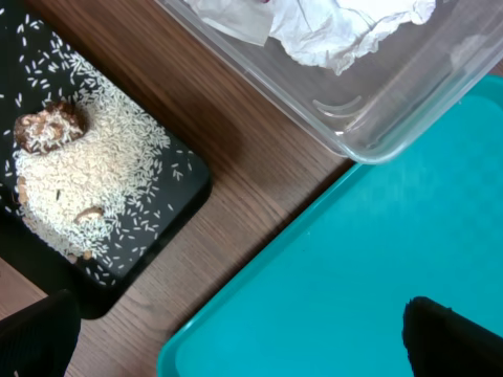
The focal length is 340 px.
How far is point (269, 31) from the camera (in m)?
0.231
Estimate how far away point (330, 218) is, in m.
0.308
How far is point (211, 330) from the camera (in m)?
0.340
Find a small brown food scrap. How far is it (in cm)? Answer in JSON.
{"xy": [49, 129], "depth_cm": 28.3}
